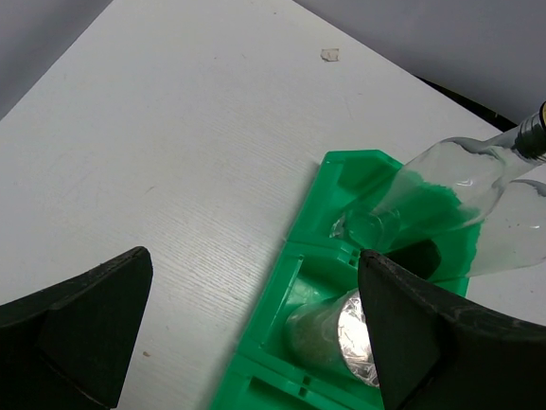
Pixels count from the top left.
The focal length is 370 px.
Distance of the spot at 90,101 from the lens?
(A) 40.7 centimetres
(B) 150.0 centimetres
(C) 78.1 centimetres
A

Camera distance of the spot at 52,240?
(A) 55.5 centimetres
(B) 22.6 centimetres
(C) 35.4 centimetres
C

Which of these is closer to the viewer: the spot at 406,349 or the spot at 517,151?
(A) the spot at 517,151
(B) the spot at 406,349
B

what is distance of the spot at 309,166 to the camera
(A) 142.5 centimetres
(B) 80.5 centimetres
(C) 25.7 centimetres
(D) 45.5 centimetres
D

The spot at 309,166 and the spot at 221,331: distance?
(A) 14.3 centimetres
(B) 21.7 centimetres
B

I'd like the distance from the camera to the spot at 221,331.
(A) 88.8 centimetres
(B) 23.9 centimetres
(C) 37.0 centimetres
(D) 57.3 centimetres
C

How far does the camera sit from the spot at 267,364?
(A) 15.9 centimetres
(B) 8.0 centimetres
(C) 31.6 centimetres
C

